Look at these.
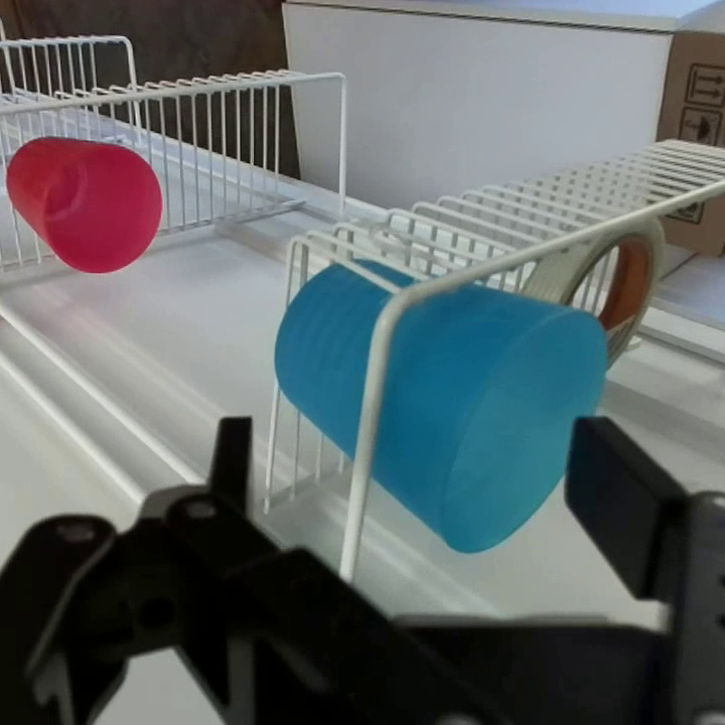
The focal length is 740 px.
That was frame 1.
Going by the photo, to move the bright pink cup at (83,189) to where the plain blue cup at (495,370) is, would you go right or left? Right
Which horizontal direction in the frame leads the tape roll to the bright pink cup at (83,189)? Left
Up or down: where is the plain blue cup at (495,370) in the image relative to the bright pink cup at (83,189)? Down
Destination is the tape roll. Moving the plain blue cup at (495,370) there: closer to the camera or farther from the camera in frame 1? Farther
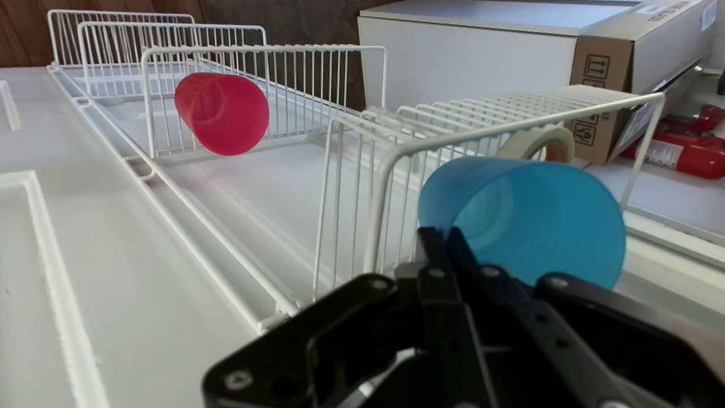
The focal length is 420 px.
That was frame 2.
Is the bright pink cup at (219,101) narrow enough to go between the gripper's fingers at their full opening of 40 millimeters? No
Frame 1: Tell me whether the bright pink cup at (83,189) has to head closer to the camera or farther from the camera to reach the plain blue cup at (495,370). Closer
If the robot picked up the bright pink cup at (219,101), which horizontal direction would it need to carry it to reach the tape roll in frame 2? Right
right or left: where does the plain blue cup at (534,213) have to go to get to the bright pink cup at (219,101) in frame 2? Left
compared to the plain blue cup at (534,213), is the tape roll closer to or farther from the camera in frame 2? Farther
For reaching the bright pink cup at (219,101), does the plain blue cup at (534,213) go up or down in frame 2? Up
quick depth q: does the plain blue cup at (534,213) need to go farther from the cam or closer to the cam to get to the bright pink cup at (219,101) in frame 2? Farther
